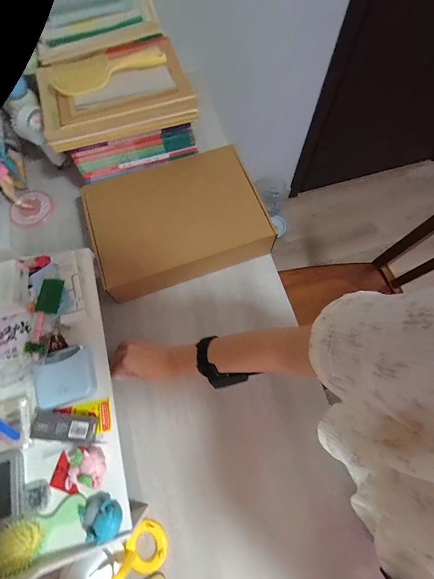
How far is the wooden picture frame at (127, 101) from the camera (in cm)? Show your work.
Endpoints: (42, 116), (189, 81)
True size: about 31.0 cm
Size in pixels = sqrt((189 - 42)^2 + (116 - 81)^2) = 151 px
Focal length: about 290 px
Distance = focal length * true size / size in pixels = 290 * 31.0 / 151 = 59.5 cm
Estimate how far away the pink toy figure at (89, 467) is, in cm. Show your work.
Endpoints: (93, 445), (93, 489)
True size: about 6.2 cm
Size in pixels = 489 - 445 = 44 px
Distance = focal length * true size / size in pixels = 290 * 6.2 / 44 = 40.9 cm
